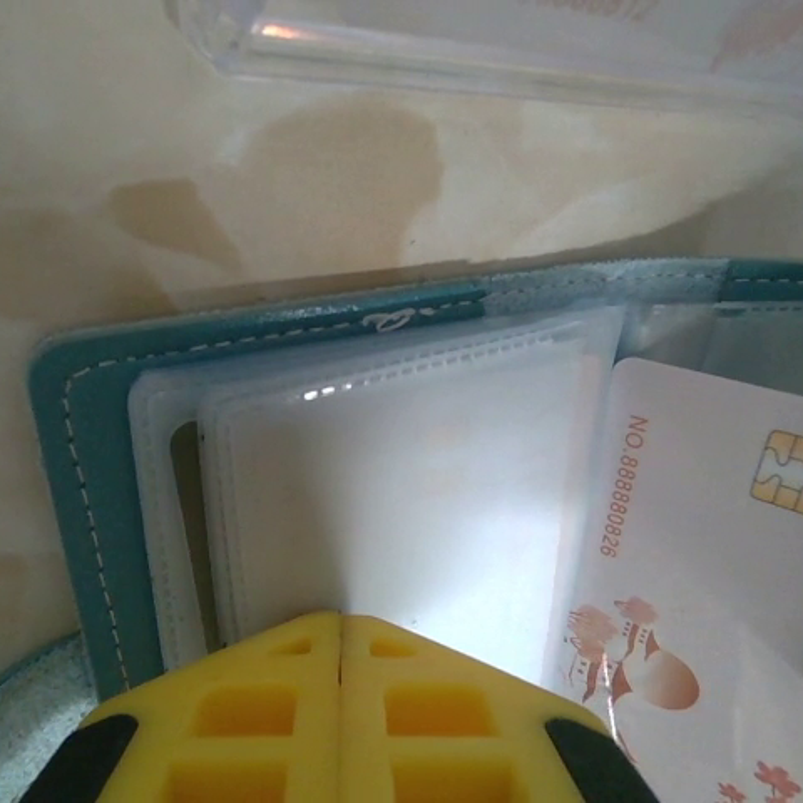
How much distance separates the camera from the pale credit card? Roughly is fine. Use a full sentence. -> Relative to the camera, the pale credit card sits at a depth of 4 inches.
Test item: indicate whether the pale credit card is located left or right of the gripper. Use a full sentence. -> The side of the gripper that the pale credit card is on is the right.
